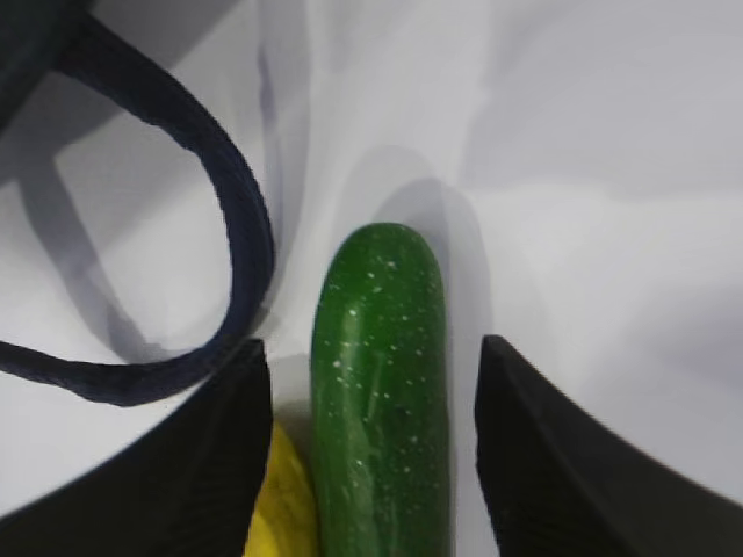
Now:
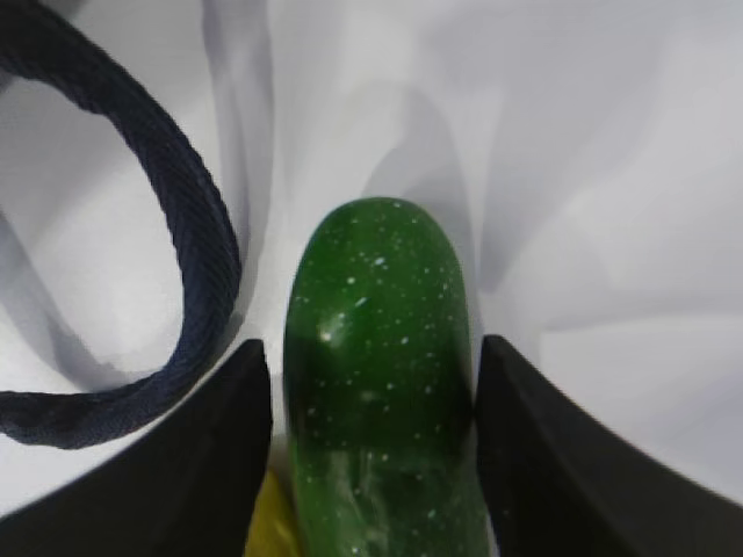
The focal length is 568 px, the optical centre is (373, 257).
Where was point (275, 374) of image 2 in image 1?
[293, 350]
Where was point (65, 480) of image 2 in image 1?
[104, 445]
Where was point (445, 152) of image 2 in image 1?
[431, 191]
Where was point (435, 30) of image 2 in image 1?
[428, 108]
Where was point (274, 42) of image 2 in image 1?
[312, 107]
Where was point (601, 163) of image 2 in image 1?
[539, 204]
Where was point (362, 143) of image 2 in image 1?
[372, 181]
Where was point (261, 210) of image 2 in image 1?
[292, 227]
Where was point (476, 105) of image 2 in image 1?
[454, 160]
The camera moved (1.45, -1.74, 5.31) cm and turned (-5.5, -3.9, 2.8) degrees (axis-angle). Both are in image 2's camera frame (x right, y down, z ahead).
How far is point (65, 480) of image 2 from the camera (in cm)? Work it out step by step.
In image 1: (104, 445)
Lens distortion: small
With the camera's turn undone = (104, 445) rotated by (5.5, 3.9, -2.8) degrees = (164, 393)
Parallax in x = 164 − 65 = 99 px
Pixels from centre = 164 − 373 = -209 px
Depth = (focal length × move right − pixels from centre × move ahead) ÷ parallax = (568 × 1.45 − (-209) × 5.31) ÷ 99 = (823.6 − (-1109.79)) ÷ 99 = 1933.39 ÷ 99 = 19.5 cm
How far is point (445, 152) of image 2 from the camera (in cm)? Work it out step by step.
In image 1: (431, 191)
Lens distortion: small
With the camera's turn undone = (431, 191) rotated by (5.5, 3.9, -2.8) degrees = (467, 130)
Parallax in x = 467 − 445 = 22 px
Pixels from centre = 467 − 373 = 94 px
Depth = (focal length × move right − pixels from centre × move ahead) ÷ parallax = (568 × 1.45 − 94 × 5.31) ÷ 22 = (823.6 − 499.14) ÷ 22 = 324.46 ÷ 22 = 14.7 cm
